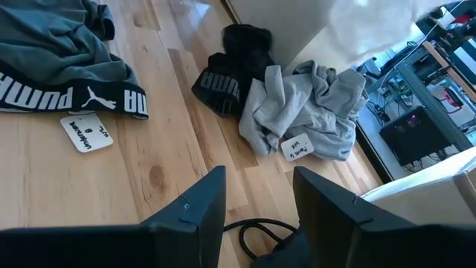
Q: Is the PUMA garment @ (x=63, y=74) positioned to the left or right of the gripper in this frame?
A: Left, judging by the image.
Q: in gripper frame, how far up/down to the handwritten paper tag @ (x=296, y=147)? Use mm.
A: The gripper should go 108 mm down.
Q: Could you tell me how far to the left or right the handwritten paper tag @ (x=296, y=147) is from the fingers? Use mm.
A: Probably 81 mm to the right.
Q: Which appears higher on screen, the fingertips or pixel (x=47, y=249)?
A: In the 2D image, the fingertips appear higher than pixel (x=47, y=249).
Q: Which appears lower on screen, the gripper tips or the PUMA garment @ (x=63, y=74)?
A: The gripper tips are lower in the frame.
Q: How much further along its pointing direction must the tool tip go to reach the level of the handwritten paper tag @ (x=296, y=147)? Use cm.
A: 27.9 cm more.
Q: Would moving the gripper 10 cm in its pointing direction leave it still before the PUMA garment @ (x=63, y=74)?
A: yes
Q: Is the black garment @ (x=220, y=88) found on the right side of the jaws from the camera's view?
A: no
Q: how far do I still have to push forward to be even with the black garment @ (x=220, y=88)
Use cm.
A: 27.1 cm in the pointing direction.
